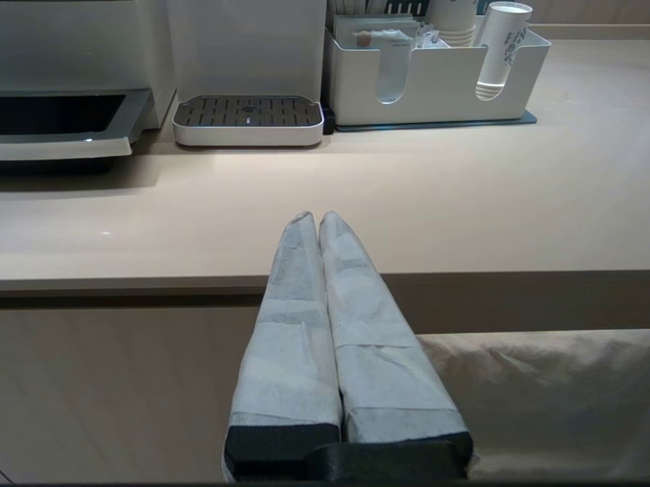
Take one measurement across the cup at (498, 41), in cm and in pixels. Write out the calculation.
Real size ≈ 5.3 cm
Edges: (478, 33), (518, 49)
Size in the image = √((518 - 478)² + (49 - 33)²) = 43 px
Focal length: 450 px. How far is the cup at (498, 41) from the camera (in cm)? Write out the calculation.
Depth = focal length · real size / size in the image = 450 · 5.3 / 43 = 55.5 cm
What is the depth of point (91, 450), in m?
0.609
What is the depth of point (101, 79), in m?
0.534
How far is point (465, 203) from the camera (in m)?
0.481
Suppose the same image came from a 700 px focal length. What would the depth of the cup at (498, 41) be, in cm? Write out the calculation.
Depth = focal length · real size / size in the image = 700 · 5.3 / 43 = 86.3 cm
